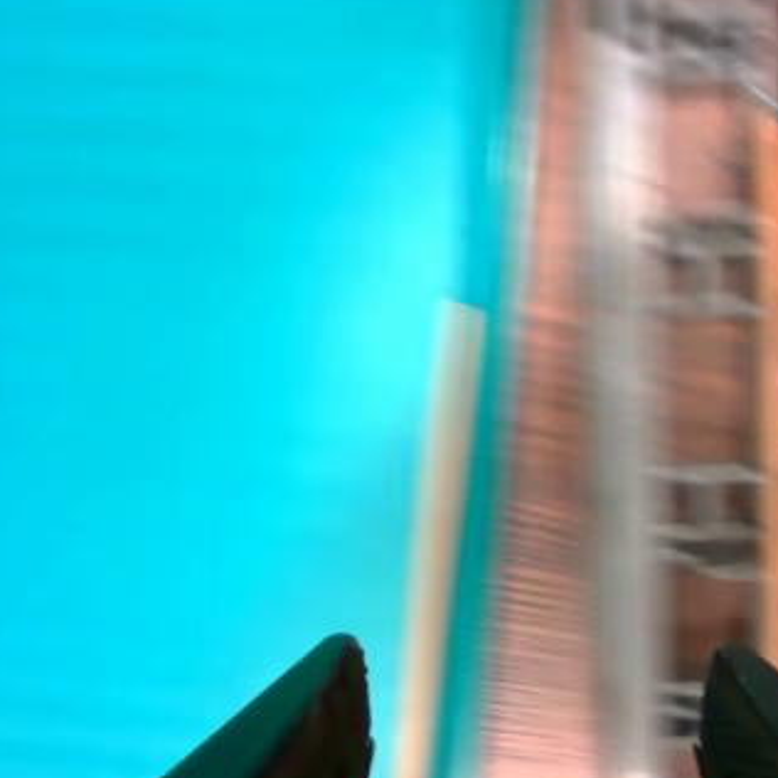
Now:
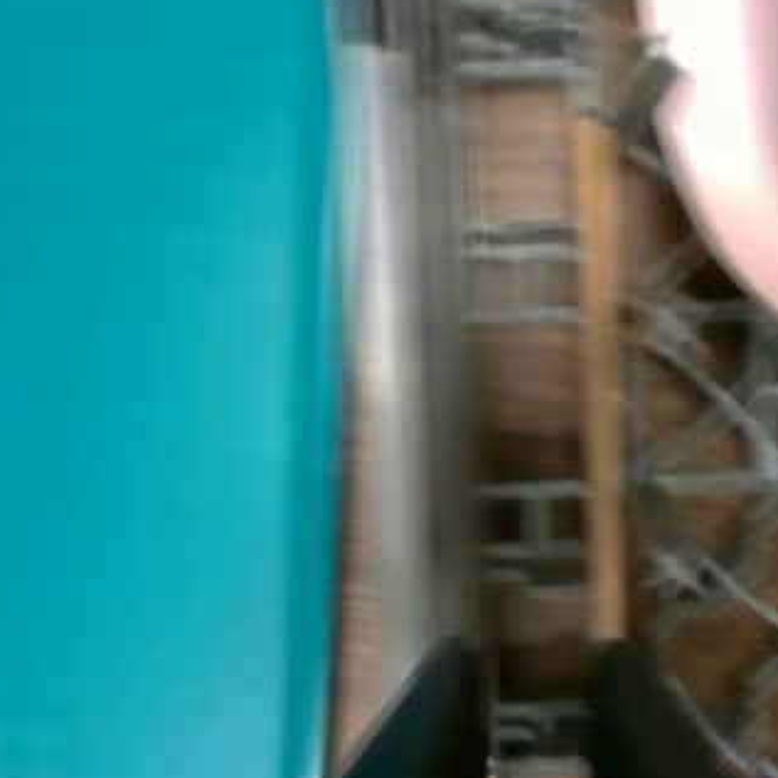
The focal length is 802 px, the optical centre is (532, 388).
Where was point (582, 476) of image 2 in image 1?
[750, 461]
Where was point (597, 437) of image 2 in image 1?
[767, 422]
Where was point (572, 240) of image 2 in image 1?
[749, 234]
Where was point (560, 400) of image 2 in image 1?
[724, 390]
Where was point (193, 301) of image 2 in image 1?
[379, 293]
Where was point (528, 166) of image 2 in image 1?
[706, 164]
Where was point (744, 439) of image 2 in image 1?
out of view
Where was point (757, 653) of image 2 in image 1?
out of view
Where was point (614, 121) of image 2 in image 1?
out of view
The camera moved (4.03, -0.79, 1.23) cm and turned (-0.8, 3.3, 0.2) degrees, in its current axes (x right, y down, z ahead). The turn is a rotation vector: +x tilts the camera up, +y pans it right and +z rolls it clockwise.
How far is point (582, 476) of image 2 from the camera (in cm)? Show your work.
Match in image 1: (750, 461)
Lens distortion: small
Without the rotation = (750, 461) rotated by (0.8, -3.3, -0.2) degrees = (701, 448)
Shift in x = 701 - 582 = 119 px
Pixels from centre = 701 - 532 = 169 px
Depth = (focal length · move right - pixels from centre · move ahead) / shift = (802 · 4.03 - 169 · 1.23) / 119 = (3232.06 - 207.87) / 119 = 3024.19 / 119 = 25.4 cm
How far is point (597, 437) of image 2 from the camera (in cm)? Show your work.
Match in image 1: (767, 422)
Lens distortion: small
Without the rotation = (767, 422) rotated by (0.8, -3.3, -0.2) degrees = (718, 410)
Shift in x = 718 - 597 = 121 px
Pixels from centre = 718 - 532 = 186 px
Depth = (focal length · move right - pixels from centre · move ahead) / shift = (802 · 4.03 - 186 · 1.23) / 121 = (3232.06 - 228.78) / 121 = 3003.28 / 121 = 24.8 cm
